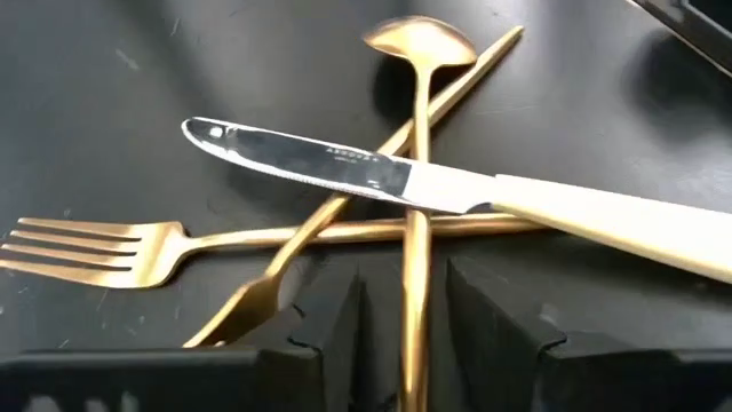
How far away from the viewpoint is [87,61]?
0.570ft

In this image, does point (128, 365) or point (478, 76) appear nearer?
point (128, 365)

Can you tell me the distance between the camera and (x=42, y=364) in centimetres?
3.5

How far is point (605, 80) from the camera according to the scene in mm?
125

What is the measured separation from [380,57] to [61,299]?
13.4cm

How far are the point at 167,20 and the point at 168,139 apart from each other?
0.280 ft

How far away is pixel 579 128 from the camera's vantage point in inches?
4.50

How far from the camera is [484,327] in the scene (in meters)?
0.079

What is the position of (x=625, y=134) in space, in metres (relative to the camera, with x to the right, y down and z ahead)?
(0.077, -0.023, 0.111)

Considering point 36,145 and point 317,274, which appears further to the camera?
point 36,145

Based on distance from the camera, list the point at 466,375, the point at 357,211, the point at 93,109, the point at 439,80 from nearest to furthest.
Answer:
the point at 466,375
the point at 357,211
the point at 439,80
the point at 93,109

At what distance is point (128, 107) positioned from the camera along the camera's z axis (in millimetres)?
151

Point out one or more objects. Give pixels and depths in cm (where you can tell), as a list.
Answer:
- gold fork (103,246): 11.6 cm
- cream-handled steel knife (458,189): 9.5 cm
- copper spoon (418,69)

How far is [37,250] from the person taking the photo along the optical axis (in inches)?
4.70

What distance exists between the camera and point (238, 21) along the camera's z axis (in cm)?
17.4

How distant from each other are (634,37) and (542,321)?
0.413ft

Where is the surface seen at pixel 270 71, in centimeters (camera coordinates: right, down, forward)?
(-4.1, -5.6, 15.1)

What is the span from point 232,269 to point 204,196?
0.102 ft
